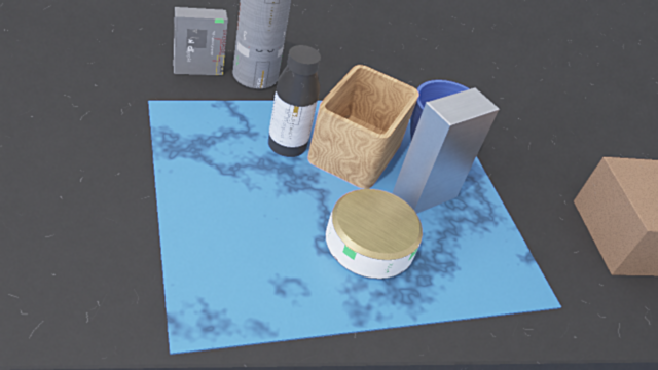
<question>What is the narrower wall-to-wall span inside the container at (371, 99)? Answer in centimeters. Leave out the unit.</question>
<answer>6.6</answer>
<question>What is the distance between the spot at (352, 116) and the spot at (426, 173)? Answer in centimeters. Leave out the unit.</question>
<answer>15.5</answer>
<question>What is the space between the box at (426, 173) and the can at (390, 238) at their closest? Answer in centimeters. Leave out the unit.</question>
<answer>2.0</answer>
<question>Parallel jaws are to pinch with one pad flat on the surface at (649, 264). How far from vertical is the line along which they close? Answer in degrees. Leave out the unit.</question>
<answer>90</answer>
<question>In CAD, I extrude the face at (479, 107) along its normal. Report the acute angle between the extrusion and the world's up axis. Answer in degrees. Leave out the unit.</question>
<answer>0</answer>
